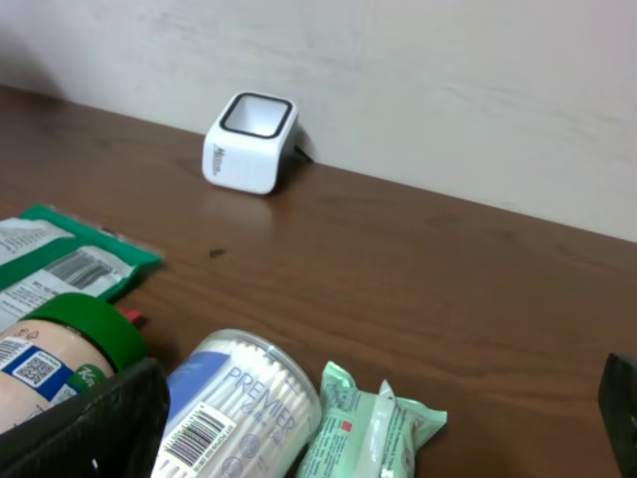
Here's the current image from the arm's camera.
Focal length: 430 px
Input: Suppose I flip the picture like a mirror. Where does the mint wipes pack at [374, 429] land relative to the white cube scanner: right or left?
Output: Left.
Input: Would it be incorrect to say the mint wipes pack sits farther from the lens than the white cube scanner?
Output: Yes.
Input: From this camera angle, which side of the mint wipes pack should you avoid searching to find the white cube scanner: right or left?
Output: Right.
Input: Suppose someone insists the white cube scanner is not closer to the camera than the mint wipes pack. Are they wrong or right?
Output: Right.
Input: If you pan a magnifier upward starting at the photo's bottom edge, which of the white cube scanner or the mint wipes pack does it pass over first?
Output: The mint wipes pack.
